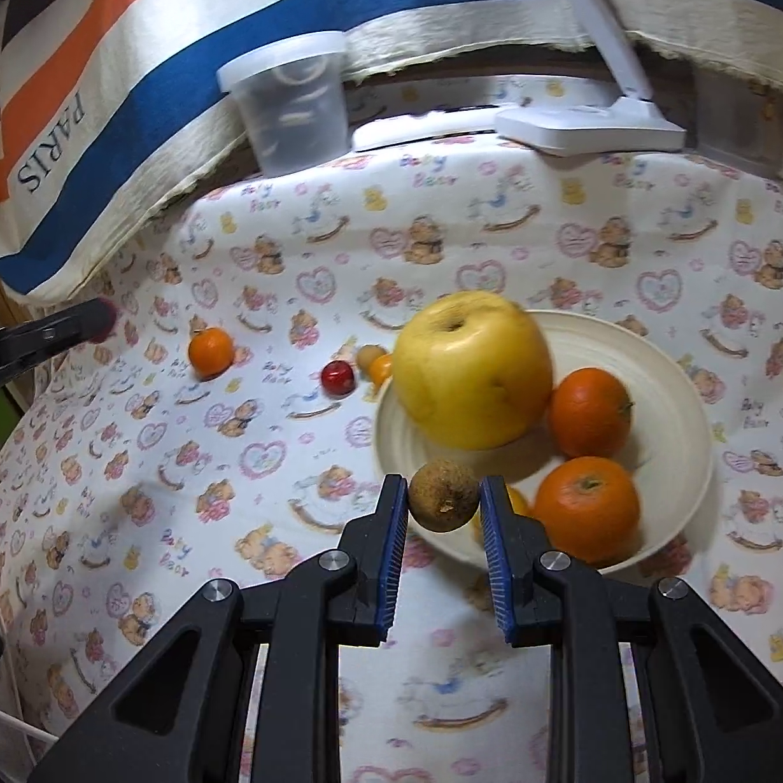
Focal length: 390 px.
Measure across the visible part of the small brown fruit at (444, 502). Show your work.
Physical span ≈ 2.4 cm
Opposite edges: (444, 459), (444, 533)
Span in the image = 533 - 459 = 74 px
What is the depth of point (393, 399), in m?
0.233
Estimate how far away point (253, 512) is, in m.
0.207
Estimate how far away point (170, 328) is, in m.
0.346
